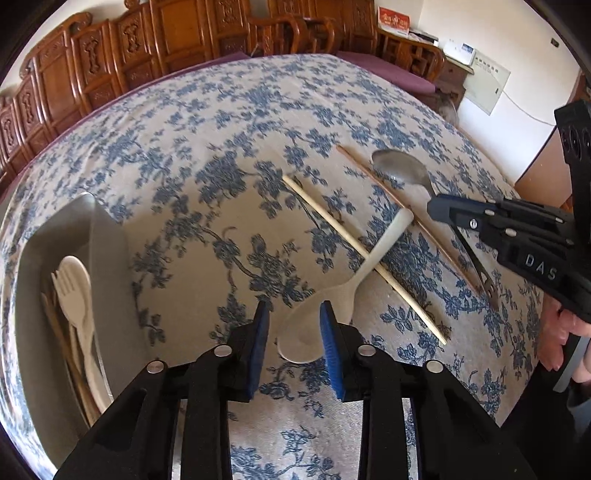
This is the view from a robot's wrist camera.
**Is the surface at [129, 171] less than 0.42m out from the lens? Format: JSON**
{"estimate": true}

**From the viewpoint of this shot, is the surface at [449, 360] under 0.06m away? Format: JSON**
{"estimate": false}

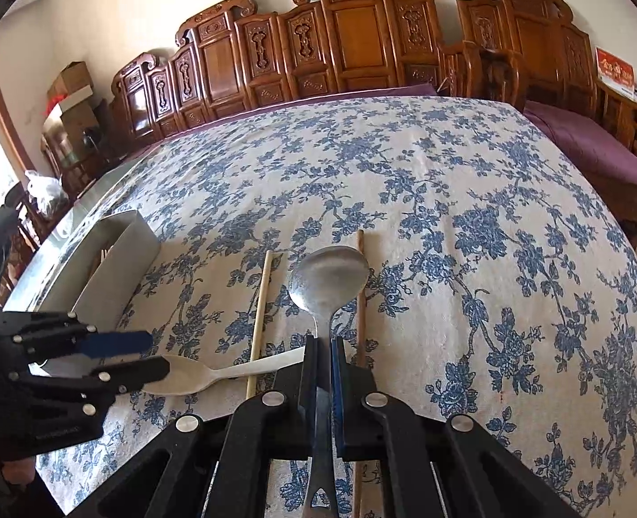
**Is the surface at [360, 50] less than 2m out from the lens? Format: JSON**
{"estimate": true}

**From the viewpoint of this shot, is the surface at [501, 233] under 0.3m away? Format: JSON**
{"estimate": true}

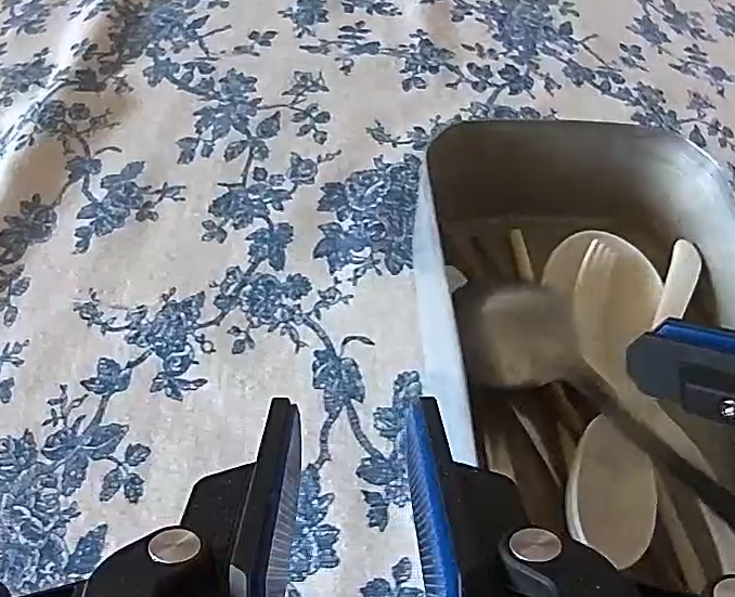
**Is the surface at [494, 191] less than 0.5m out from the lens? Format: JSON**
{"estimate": true}

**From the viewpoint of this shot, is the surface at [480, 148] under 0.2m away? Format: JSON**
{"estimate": false}

